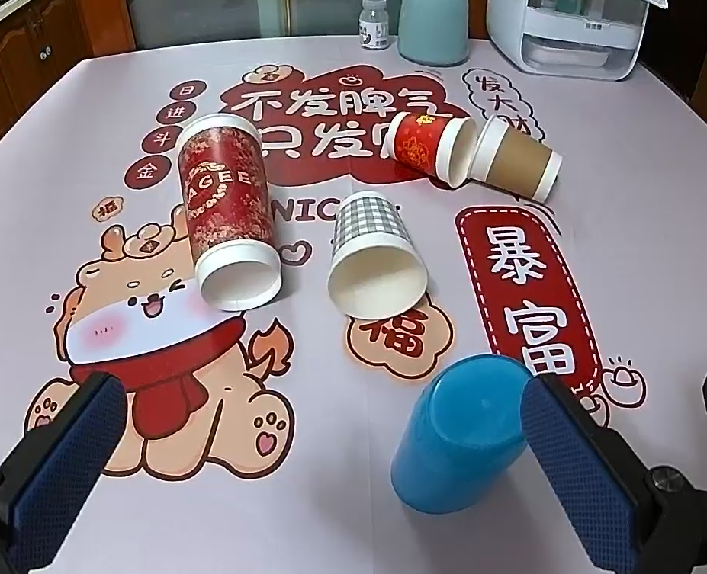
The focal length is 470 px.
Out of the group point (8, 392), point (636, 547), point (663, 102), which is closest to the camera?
point (636, 547)

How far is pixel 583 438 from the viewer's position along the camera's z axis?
0.278 feet

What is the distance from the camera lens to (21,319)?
1.131 feet

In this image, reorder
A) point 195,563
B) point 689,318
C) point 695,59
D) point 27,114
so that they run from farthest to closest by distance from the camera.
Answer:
point 695,59 > point 27,114 > point 689,318 > point 195,563

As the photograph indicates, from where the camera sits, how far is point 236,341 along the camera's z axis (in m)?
0.34

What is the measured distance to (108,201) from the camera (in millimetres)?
446

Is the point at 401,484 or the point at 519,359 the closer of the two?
the point at 401,484

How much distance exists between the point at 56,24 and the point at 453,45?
6.271ft

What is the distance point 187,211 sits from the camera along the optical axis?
1.160 feet

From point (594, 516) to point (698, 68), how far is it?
3.02 m

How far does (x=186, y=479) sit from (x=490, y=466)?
18.9 centimetres

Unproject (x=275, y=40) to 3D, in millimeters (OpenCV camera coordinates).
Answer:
(-132, -430, 730)

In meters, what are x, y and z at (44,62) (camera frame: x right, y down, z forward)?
(-1.305, -0.930, 1.503)

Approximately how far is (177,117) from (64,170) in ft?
0.55

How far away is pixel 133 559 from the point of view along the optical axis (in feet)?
0.77

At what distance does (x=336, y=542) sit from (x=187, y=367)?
0.17m

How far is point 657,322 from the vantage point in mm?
357

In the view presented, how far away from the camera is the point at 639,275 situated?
1.284ft

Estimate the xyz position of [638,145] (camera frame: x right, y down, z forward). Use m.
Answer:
(0.399, -0.184, 0.541)

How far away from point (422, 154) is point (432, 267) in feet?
0.40

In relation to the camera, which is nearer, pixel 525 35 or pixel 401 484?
pixel 401 484

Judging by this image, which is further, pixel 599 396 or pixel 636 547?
pixel 599 396

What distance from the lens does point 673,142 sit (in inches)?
21.82
